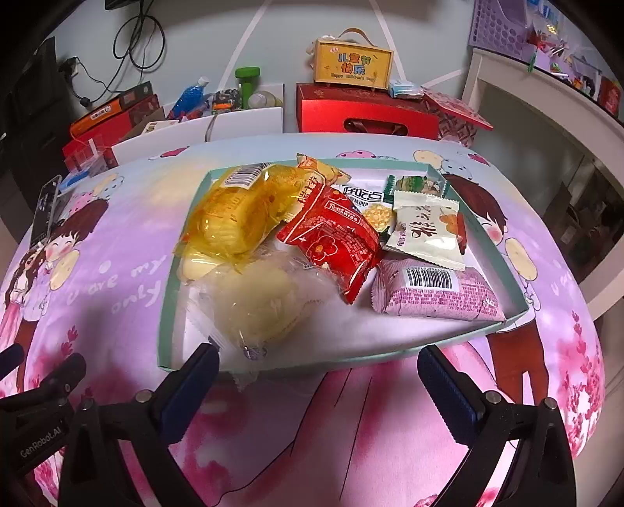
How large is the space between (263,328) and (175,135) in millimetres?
467

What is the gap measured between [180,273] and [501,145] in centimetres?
123.4

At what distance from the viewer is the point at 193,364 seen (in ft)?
0.266

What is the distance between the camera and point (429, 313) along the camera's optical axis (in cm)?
15.0

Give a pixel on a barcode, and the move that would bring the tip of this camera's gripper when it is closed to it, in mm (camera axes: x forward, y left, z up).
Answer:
[432, 279], offset (16, -76, 34)

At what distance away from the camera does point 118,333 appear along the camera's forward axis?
156 mm

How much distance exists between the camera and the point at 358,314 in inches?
7.00

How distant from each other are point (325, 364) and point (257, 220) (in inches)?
3.91

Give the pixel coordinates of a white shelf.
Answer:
[546,90]

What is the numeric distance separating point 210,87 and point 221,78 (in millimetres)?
45

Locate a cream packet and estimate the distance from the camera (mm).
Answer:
(424, 230), 165 mm

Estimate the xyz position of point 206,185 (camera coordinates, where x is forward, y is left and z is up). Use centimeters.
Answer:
(24.6, 12.8, 10.5)

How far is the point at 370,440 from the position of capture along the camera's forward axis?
12.5cm

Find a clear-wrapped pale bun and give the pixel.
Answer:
(254,307)

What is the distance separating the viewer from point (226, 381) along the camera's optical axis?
14.6 cm

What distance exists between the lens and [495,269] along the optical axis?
0.189 m

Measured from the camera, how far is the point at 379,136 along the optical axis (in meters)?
0.388

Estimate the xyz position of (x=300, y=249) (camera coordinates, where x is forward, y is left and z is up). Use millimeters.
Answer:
(162, 11, 18)

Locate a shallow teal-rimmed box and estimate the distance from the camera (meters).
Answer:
(390, 355), 0.137 meters

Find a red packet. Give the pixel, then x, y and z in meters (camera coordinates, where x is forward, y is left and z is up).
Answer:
[332, 238], at (0.166, -0.011, 0.026)

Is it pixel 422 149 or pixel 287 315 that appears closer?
pixel 287 315

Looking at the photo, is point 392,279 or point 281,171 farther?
point 281,171
